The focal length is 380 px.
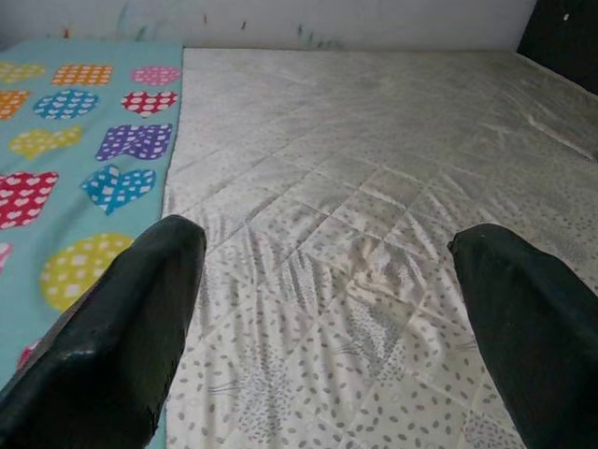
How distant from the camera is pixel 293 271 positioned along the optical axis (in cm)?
54.5

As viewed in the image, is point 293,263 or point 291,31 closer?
point 293,263

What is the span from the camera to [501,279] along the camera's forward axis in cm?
8.1

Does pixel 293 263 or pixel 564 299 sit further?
pixel 293 263

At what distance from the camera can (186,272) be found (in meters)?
0.086

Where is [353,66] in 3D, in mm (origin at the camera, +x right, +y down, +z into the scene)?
(171, -485, 1207)

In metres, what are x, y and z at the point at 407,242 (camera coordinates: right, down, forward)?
(0.173, 0.038, 0.606)

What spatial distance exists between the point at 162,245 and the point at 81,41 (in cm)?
134.4

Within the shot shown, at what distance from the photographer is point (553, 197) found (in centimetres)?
74.0

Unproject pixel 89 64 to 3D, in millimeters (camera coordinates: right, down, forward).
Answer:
(-570, -418, 1020)

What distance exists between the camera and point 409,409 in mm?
409

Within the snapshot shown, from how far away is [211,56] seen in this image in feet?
3.830

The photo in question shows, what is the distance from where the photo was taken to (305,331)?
0.473m

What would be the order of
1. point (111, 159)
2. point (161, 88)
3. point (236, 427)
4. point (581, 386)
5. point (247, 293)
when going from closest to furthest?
1. point (581, 386)
2. point (236, 427)
3. point (247, 293)
4. point (111, 159)
5. point (161, 88)

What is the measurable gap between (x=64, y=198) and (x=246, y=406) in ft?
1.486

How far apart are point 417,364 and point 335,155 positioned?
1.506ft

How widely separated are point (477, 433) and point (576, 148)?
811 millimetres

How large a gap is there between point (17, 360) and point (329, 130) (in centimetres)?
69.2

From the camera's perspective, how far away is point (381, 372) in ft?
1.438

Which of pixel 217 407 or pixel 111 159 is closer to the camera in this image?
pixel 217 407

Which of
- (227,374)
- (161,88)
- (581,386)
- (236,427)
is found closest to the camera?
(581,386)

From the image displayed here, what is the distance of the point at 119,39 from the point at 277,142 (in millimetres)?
748

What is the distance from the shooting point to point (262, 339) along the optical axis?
0.461 metres
